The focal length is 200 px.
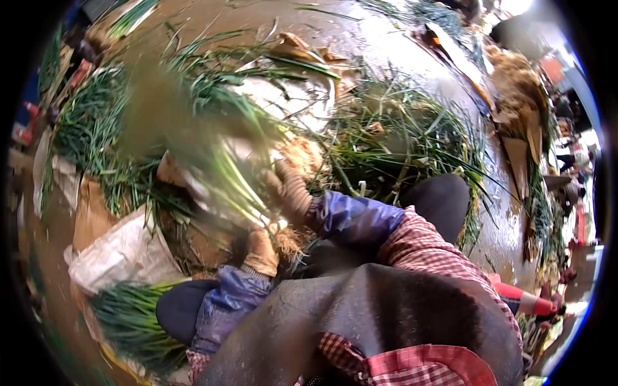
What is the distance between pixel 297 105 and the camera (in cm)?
75.7

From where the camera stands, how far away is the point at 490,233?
822mm

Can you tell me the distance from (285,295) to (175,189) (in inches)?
26.30

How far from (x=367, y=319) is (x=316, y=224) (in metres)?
0.23

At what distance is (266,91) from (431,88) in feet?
3.14

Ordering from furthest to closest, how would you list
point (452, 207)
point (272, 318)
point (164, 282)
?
point (164, 282), point (452, 207), point (272, 318)

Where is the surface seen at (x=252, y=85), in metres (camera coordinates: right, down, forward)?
(-0.235, -0.472, 0.737)

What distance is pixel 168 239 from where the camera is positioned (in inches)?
24.99

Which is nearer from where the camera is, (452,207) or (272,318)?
(272,318)

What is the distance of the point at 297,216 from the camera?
38.8 cm

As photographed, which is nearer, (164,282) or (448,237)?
(448,237)

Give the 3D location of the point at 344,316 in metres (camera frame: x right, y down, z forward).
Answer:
(0.037, 0.121, 0.167)

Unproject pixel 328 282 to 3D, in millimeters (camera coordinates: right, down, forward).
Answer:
(33, 135, 283)

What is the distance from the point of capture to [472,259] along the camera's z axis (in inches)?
30.89

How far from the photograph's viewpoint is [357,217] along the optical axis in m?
0.36

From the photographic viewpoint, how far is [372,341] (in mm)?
142

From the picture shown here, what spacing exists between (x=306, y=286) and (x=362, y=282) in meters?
0.09

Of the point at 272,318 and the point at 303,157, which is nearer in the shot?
the point at 272,318

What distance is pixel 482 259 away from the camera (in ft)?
2.61

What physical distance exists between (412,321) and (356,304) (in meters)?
0.07

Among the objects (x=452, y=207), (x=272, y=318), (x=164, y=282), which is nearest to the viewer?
(x=272, y=318)

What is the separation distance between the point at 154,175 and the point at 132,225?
231 millimetres

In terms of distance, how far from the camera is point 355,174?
2.339ft
